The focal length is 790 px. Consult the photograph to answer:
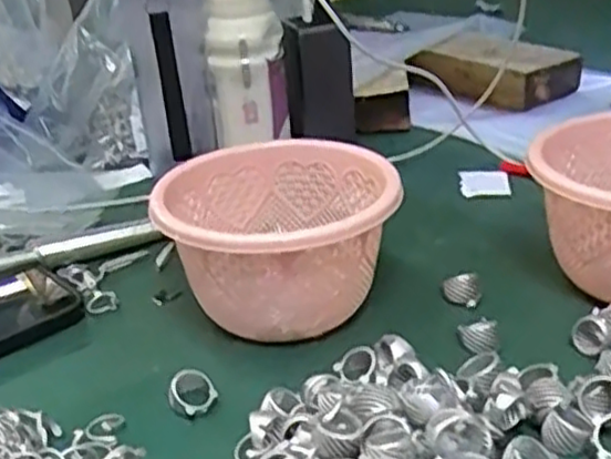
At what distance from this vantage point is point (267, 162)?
0.541 m

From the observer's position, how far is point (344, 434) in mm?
356

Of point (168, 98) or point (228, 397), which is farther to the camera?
point (168, 98)

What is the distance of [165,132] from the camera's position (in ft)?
2.271

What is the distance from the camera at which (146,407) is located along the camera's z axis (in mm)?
453

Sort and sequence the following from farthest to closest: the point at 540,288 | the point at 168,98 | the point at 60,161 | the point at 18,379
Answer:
1. the point at 60,161
2. the point at 168,98
3. the point at 540,288
4. the point at 18,379

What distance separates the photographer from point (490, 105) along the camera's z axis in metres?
0.827

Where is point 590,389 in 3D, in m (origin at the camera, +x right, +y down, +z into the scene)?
(0.143, 0.080, 0.404)

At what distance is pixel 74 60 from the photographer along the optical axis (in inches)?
31.02

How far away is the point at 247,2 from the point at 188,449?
380 mm

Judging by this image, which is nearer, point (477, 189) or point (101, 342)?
point (101, 342)

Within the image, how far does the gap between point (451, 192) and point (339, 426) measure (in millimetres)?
362

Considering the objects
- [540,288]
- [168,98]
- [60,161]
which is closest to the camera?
[540,288]

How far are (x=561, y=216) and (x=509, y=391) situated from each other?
0.489 ft

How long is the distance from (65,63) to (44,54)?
7.6cm

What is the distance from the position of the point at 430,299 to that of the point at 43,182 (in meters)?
0.428

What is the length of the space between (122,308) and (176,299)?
3.7 centimetres

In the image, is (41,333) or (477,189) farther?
(477,189)

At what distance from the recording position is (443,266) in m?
0.545

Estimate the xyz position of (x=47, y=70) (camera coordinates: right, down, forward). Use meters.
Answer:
(-0.268, -0.165, 0.811)

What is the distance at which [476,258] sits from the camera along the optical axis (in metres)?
0.548

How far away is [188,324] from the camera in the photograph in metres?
0.519

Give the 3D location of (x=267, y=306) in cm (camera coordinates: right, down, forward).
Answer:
(-2.2, 4.5, 46.5)
